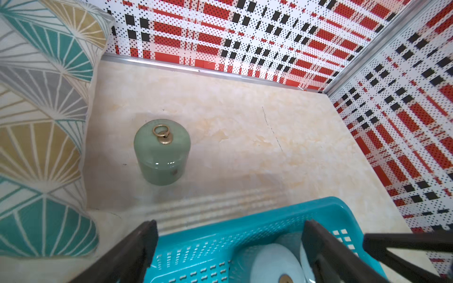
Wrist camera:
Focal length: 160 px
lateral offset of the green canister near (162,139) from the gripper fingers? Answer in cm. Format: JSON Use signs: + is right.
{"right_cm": -9.7}

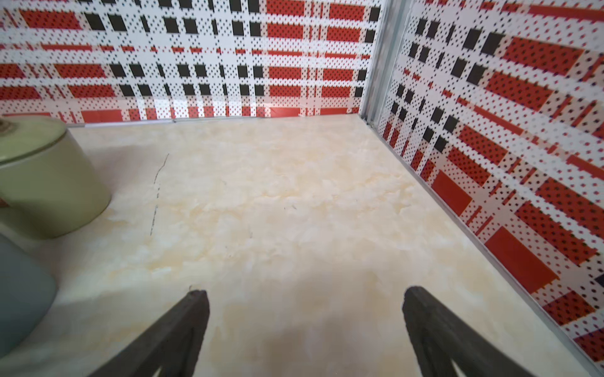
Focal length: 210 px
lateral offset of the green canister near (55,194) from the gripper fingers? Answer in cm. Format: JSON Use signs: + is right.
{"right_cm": -23.1}

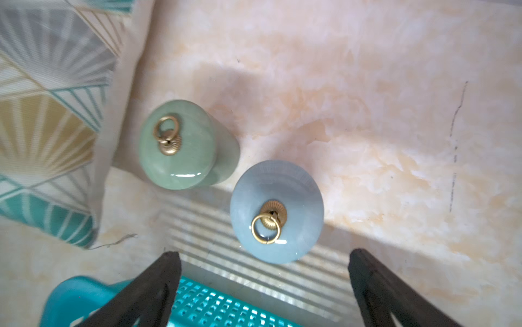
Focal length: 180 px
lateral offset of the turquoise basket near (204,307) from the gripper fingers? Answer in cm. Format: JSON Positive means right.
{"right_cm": -6.1}

